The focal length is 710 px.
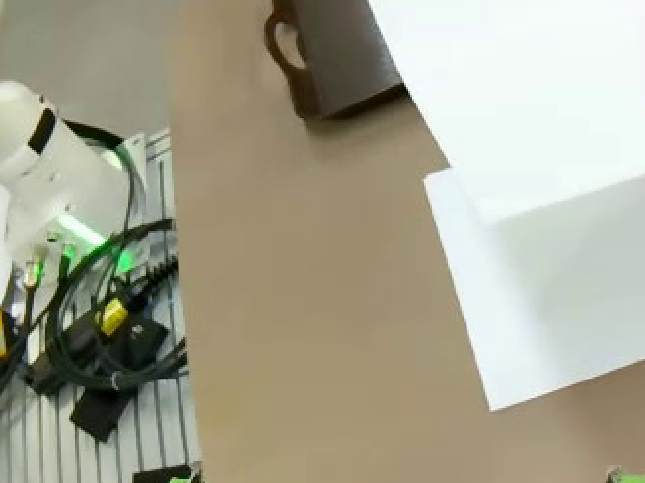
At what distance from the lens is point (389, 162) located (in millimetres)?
604

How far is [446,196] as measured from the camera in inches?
22.03

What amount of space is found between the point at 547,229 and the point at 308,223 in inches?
8.03

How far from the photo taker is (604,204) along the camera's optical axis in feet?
1.623

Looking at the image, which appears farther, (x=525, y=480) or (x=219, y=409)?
(x=219, y=409)

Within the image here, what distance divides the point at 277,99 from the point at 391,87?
0.462ft

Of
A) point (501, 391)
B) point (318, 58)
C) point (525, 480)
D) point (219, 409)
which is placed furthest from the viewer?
point (318, 58)

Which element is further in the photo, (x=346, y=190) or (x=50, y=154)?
(x=50, y=154)

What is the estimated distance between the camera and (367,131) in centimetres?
63.5

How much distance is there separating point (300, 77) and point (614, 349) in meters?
0.407

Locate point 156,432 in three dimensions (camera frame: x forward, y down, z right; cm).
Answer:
(73.8, 20.4, -18.2)

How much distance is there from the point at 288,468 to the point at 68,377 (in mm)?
399

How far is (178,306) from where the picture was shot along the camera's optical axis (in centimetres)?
83.1

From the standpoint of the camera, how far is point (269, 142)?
26.90 inches

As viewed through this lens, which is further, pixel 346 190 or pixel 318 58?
pixel 318 58

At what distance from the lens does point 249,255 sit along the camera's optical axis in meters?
0.616

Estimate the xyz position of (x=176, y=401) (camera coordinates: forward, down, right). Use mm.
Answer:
(749, 171, -160)

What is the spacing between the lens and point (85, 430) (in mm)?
767

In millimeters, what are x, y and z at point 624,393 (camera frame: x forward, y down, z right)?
(417, 96, 191)

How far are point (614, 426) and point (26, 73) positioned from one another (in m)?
3.224

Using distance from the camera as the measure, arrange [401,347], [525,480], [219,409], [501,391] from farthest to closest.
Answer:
[219,409] > [401,347] > [501,391] > [525,480]

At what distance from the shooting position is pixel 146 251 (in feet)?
2.903

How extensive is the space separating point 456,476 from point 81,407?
1.656ft
